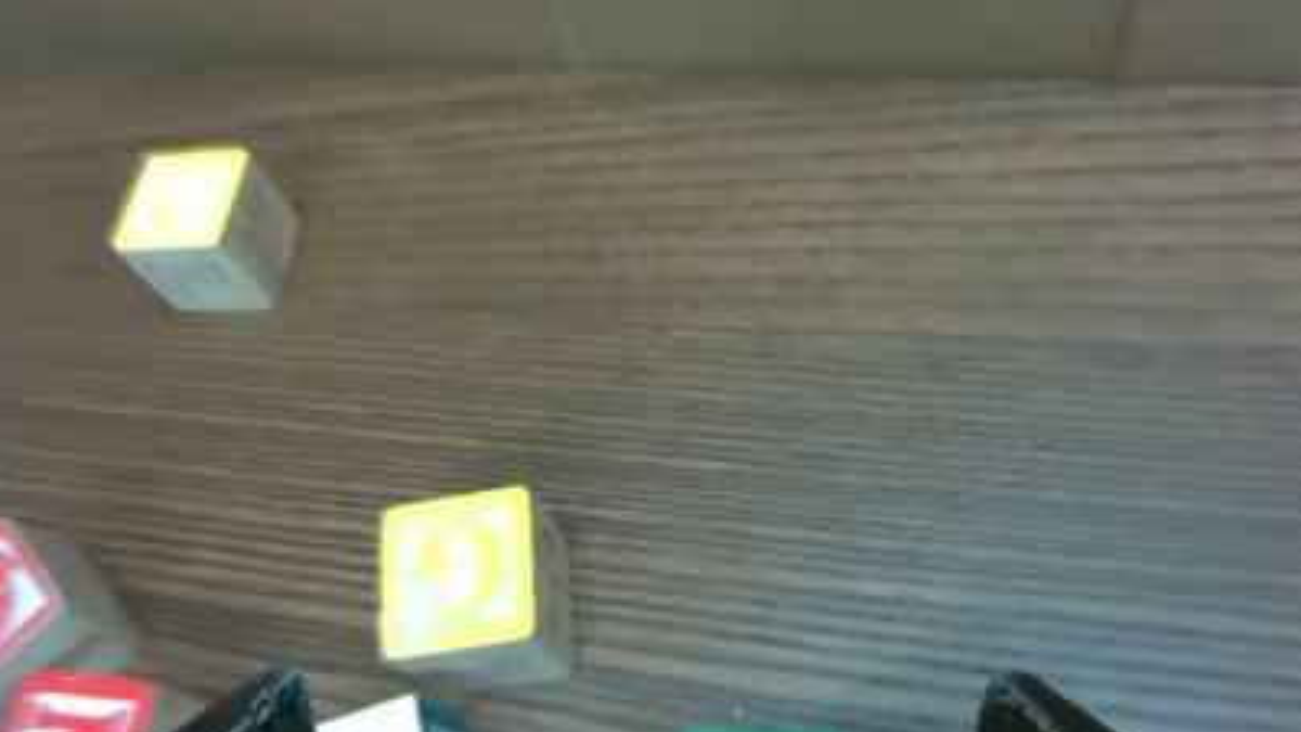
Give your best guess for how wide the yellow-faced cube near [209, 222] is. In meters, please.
0.045
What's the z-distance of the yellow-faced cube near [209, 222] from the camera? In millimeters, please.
258
